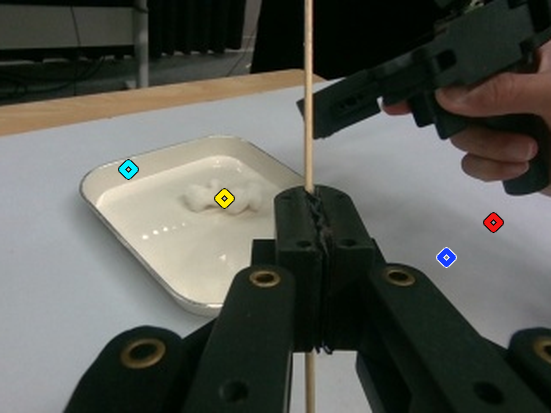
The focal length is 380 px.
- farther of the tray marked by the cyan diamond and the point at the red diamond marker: point at the red diamond marker
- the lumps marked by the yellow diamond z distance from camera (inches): 11.2
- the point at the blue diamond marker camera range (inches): 11.5
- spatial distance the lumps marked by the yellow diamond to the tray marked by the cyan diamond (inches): 3.0
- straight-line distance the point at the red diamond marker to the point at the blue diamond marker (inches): 3.5
